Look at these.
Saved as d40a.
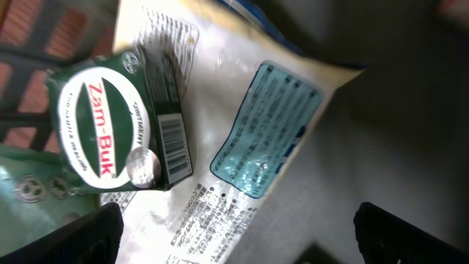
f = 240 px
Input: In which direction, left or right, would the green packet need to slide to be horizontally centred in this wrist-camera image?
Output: Right
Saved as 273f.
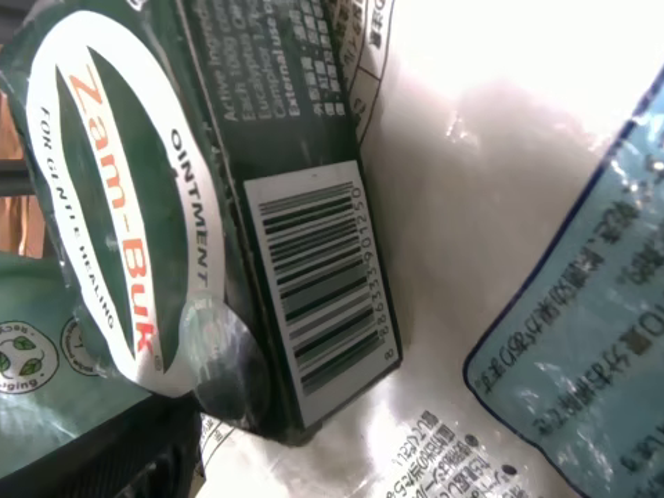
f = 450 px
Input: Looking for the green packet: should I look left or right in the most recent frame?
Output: Left
